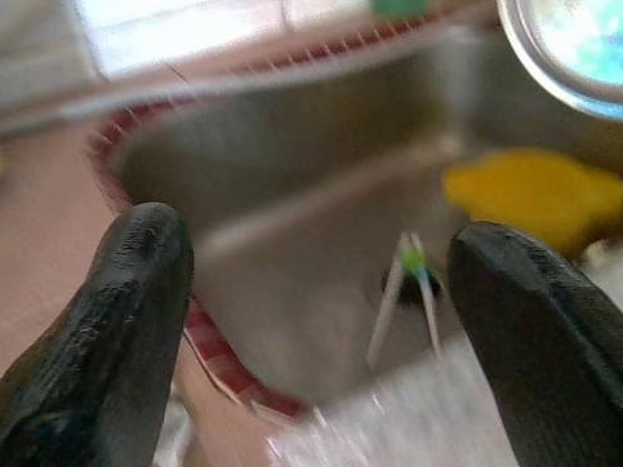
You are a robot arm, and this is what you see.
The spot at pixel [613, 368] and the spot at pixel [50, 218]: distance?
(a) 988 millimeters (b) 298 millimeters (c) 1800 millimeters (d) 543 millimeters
b
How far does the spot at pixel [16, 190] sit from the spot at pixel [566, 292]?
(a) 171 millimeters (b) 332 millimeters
b
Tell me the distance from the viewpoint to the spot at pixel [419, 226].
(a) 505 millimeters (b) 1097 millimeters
a
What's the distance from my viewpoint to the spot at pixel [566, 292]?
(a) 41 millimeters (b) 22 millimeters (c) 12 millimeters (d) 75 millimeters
d
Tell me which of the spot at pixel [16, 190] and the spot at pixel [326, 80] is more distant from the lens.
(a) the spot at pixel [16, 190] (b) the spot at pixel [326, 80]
b
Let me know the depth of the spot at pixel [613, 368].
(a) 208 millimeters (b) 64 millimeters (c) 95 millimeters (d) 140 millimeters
b
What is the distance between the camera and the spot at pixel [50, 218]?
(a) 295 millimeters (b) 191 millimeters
a
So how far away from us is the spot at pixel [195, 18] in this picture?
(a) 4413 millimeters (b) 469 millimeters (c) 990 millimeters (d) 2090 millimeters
b
